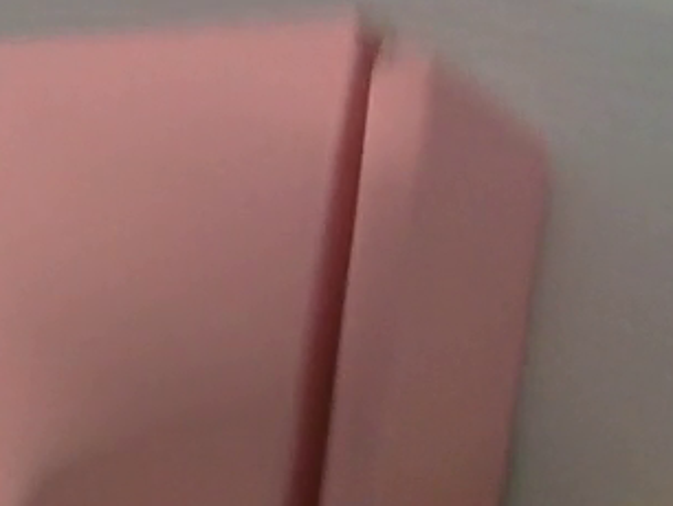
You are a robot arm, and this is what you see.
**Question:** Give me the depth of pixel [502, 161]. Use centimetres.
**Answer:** 9.8cm.

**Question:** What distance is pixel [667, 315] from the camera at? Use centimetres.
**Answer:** 10.2cm.

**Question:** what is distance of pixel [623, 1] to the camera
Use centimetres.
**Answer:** 10.9cm.

